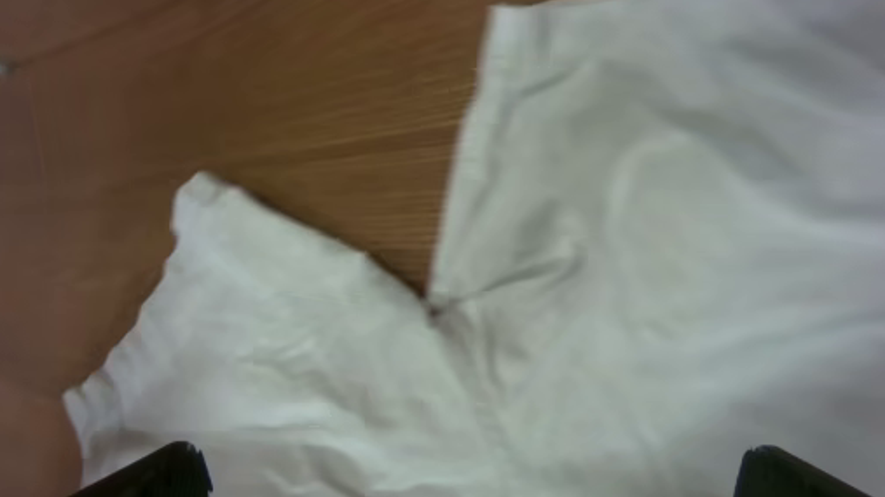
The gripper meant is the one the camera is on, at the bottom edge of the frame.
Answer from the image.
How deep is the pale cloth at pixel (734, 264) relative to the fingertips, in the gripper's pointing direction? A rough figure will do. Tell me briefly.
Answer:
Looks like 14 cm.
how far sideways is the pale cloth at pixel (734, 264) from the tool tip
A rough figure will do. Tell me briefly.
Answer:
Should be 11 cm right.
